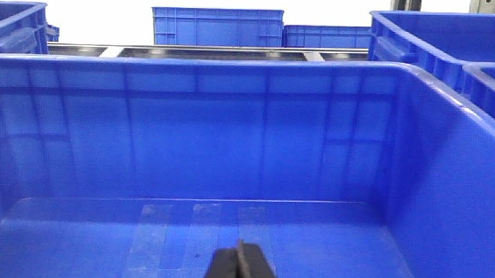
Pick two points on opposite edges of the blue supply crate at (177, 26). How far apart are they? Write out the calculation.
True span ≈ 36.3 cm
Opposite edges: (154, 25), (282, 28)
Span in pixels = √((282 − 154)² + (28 − 25)²) = 128 px
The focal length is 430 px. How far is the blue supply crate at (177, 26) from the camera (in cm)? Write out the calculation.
Depth = focal length × true span ÷ span in pixels = 430 × 36.3 ÷ 128 = 121.9 cm
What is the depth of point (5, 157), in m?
0.439
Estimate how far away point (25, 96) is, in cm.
42.2
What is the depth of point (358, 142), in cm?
44.6
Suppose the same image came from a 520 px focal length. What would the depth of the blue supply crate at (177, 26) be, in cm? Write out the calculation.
Depth = focal length × true span ÷ span in pixels = 520 × 36.3 ÷ 128 = 147.5 cm
